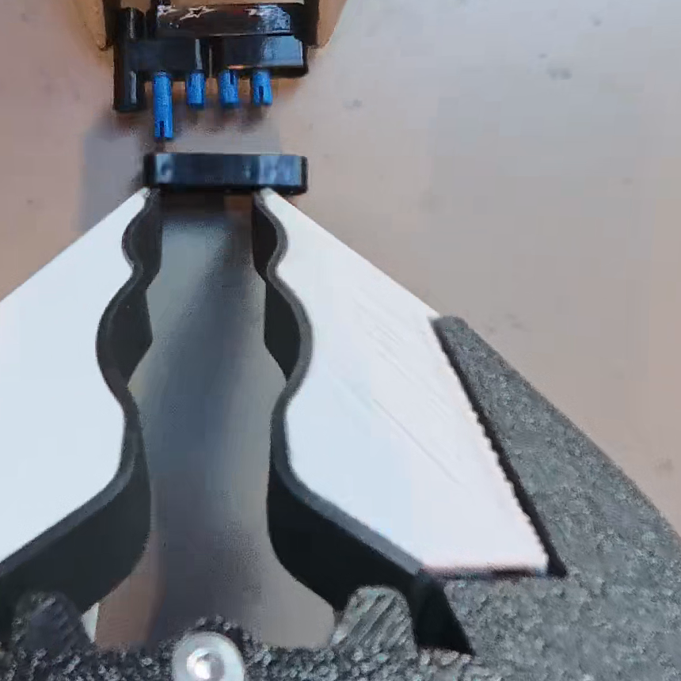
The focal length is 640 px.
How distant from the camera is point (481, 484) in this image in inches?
3.12

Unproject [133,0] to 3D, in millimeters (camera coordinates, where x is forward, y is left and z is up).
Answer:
(144, 53, 87)

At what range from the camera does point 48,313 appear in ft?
0.296

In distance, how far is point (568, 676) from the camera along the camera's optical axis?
6.5cm

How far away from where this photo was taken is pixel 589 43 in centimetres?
16.8

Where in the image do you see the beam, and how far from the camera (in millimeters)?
(224,169), 142 millimeters

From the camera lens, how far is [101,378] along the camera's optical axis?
3.21 inches

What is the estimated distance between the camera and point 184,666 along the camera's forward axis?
5.4 centimetres

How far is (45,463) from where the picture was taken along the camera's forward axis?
2.77 inches

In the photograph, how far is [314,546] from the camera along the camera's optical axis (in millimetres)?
76

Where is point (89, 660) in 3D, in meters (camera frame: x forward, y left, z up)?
(0.053, 0.021, -0.026)
